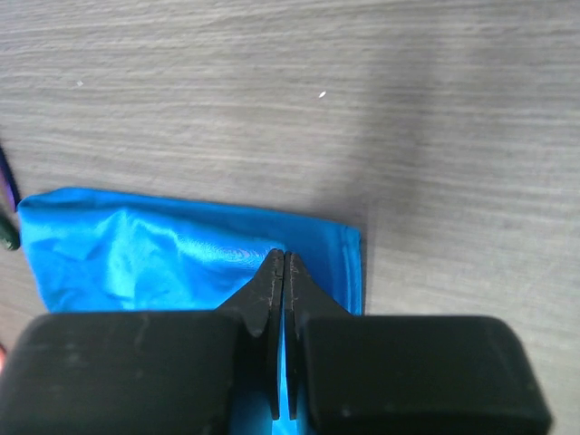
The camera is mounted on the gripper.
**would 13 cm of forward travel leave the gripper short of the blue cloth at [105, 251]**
No.

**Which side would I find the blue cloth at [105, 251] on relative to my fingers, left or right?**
Left, judging by the image.

